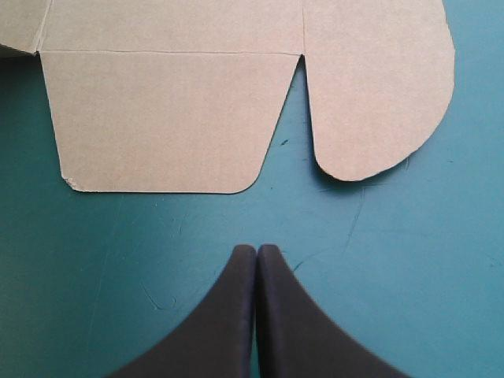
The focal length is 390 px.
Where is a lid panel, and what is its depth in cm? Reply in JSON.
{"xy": [378, 94], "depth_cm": 24.0}
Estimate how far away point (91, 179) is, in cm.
23.4
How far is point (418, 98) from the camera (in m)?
0.242
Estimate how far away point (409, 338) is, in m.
0.202
